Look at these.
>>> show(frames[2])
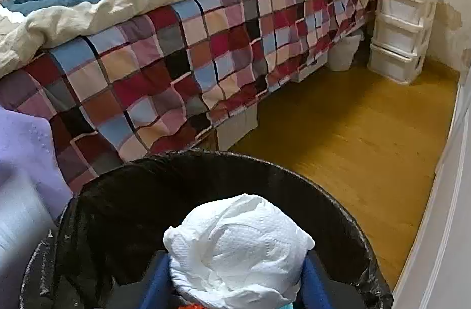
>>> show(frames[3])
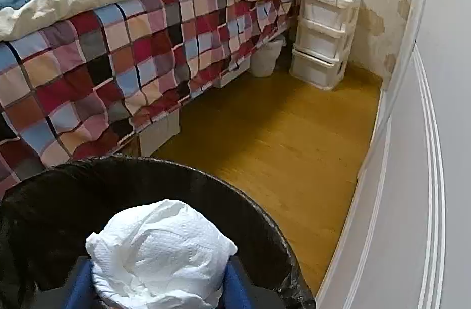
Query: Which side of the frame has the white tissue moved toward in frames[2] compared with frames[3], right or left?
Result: right
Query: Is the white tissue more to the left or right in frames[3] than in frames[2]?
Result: left
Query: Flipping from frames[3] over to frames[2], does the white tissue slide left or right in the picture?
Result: right
